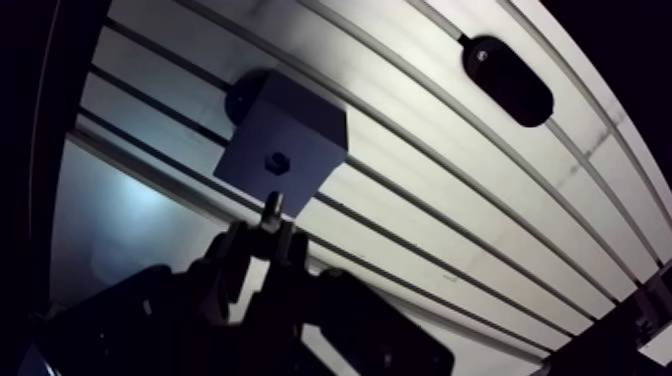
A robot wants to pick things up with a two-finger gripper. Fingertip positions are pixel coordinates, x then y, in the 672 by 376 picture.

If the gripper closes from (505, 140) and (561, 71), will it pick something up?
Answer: Yes

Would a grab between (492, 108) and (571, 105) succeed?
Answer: No

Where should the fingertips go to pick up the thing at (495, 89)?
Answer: [[484, 109], [532, 53]]

